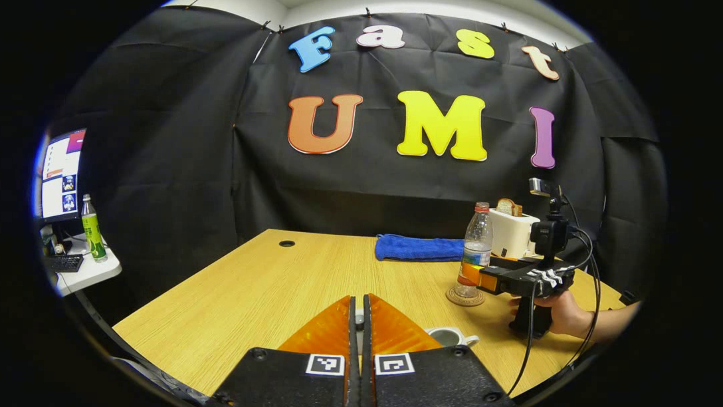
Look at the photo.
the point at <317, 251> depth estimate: 598 mm.
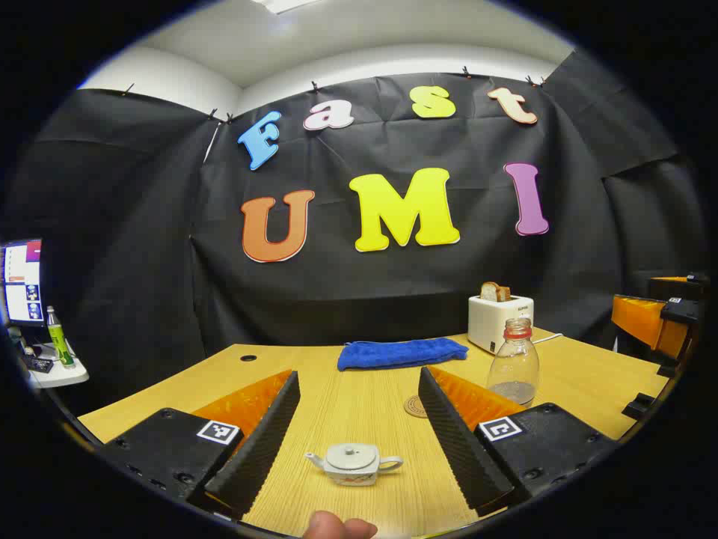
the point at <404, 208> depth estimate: 741 mm.
